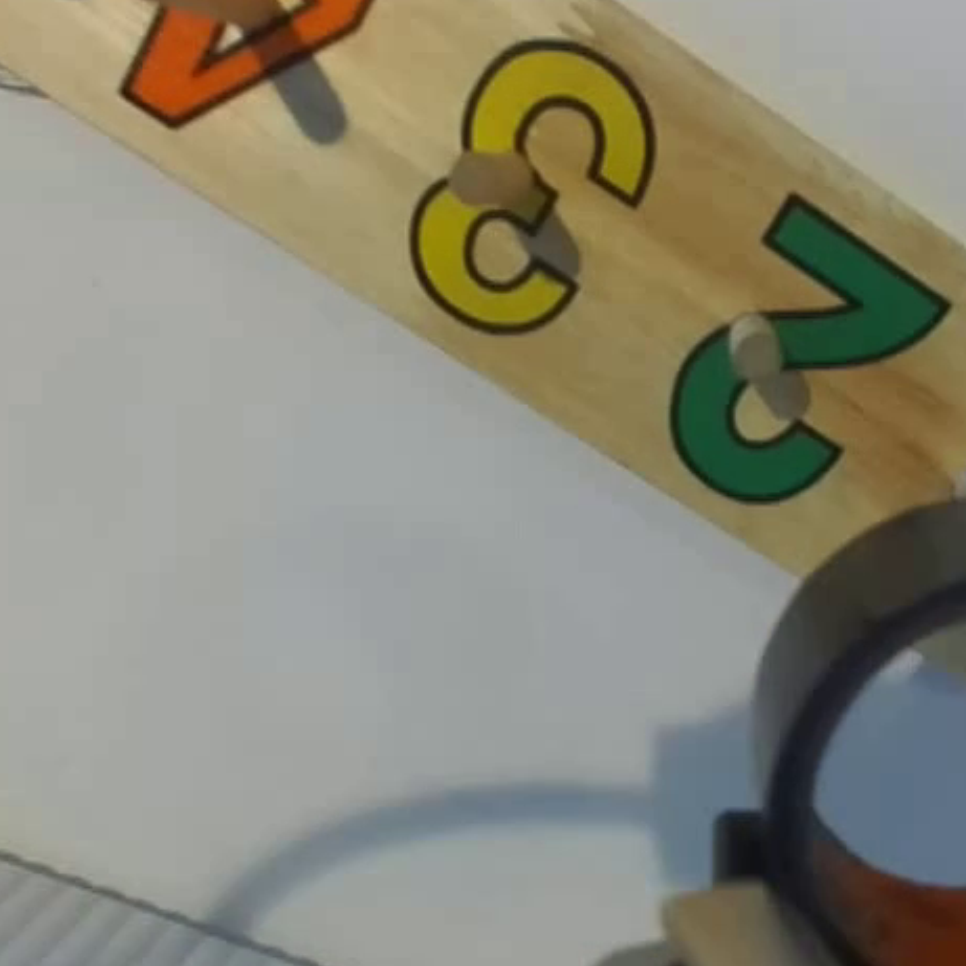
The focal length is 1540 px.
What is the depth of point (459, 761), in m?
0.262
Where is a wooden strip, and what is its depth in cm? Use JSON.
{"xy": [441, 53], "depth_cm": 21.0}
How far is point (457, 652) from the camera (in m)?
0.254
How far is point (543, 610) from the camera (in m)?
0.251
